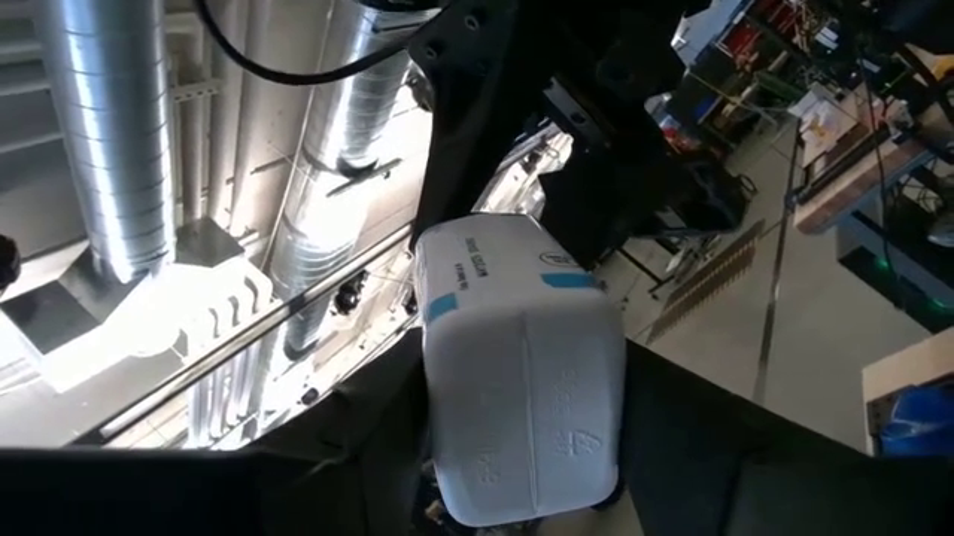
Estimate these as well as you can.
Operator: Quick sanity check: is the white bottle closer than 0.013 meters to the end effector tips?
[1] No [2] Yes
Robot: [1] No
